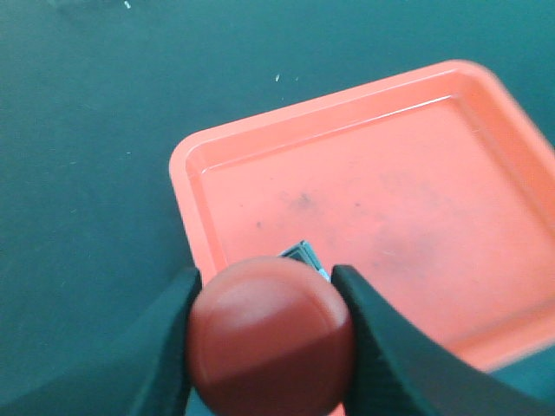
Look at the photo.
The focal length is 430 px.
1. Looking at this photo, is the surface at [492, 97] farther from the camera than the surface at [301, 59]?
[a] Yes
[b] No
b
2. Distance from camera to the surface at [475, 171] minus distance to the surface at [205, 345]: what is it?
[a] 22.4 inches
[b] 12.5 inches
b
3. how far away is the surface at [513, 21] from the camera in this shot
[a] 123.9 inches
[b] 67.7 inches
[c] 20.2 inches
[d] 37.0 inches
c
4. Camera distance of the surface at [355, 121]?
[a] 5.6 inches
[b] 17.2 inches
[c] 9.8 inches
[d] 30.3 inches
b
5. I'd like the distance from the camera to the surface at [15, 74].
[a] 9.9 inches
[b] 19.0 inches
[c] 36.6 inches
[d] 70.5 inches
b
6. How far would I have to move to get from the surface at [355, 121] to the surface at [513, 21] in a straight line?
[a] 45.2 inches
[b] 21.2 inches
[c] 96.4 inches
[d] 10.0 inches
d
